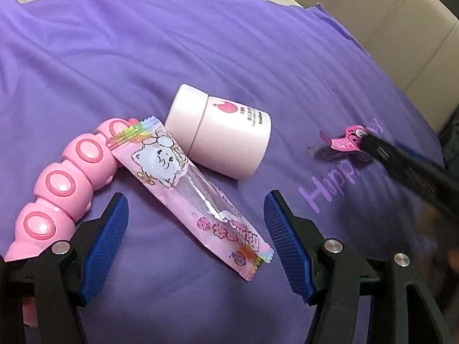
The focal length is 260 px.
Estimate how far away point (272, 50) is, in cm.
34.3
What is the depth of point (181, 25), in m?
0.300
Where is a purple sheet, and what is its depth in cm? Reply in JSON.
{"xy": [180, 333], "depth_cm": 10.1}
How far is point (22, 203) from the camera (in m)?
0.115
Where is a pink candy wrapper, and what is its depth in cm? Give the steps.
Location: (145, 148)
Opposite edges: (175, 215), (209, 181)
Size in the image = √((209 − 175)² + (215 − 181)²) = 48 px
Physical size ≈ 2.8 cm
Depth = focal length × physical size / size in the image = 260 × 2.8 / 48 = 15.2 cm
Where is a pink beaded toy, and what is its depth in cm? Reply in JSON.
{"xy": [64, 187], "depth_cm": 11.4}
